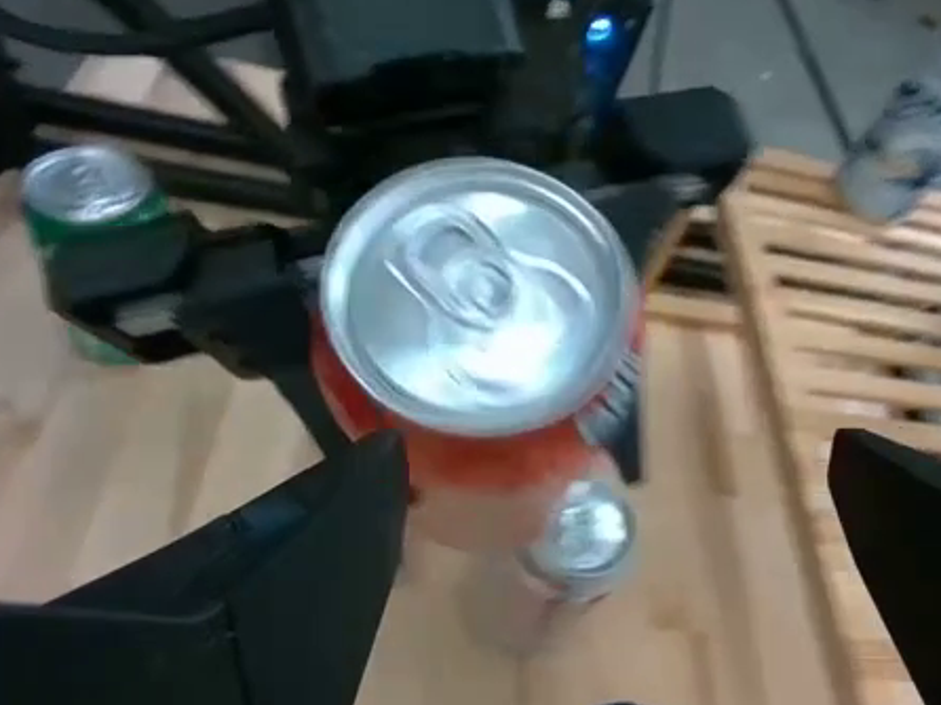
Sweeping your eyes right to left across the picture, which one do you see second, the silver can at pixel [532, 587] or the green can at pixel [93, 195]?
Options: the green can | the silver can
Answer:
the green can
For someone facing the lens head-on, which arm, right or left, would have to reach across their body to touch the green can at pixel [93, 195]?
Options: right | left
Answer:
left
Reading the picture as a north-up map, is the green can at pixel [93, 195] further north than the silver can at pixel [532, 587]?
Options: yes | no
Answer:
yes
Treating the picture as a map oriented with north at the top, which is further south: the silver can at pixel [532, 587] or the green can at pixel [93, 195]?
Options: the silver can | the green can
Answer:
the silver can
